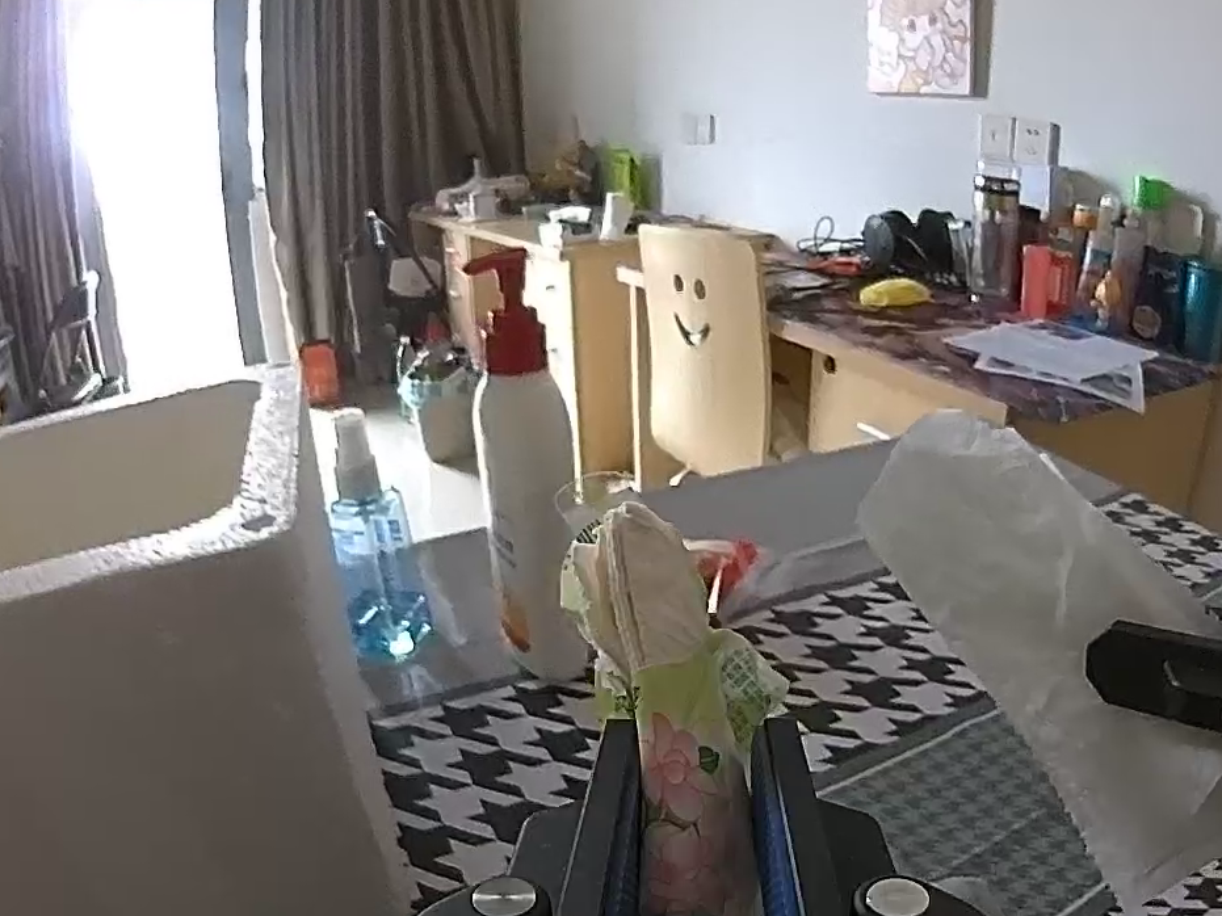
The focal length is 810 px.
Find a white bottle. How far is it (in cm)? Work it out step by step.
Location: (519, 411)
Edges: (481, 471), (572, 461)
Size in the image = √((572 - 481)² + (471 - 461)²) = 92 px
Physical size ≈ 4.0 cm
Depth = focal length × physical size / size in the image = 810 × 4.0 / 92 = 35.2 cm
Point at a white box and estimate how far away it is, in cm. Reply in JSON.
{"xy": [88, 677], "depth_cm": 15.7}
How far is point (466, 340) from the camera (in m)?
2.627
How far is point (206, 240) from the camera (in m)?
2.969
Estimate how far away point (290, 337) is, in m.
3.188
